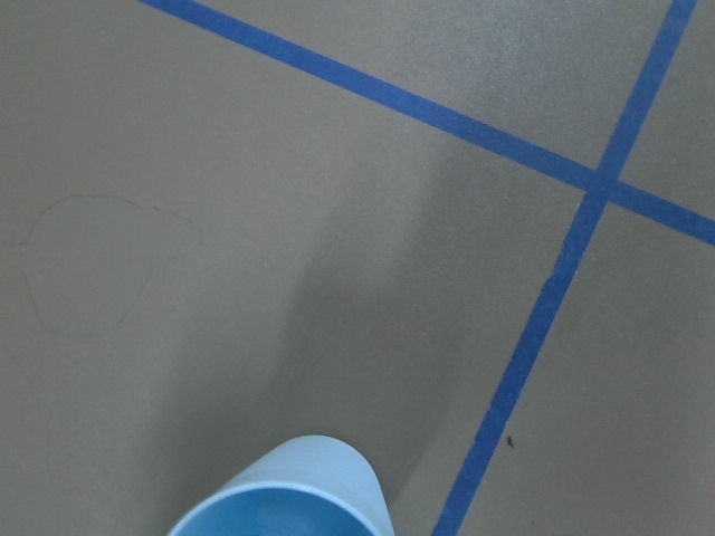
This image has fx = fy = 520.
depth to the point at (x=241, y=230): 0.236 m
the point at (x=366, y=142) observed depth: 0.234 m
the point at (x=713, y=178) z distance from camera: 0.224 m
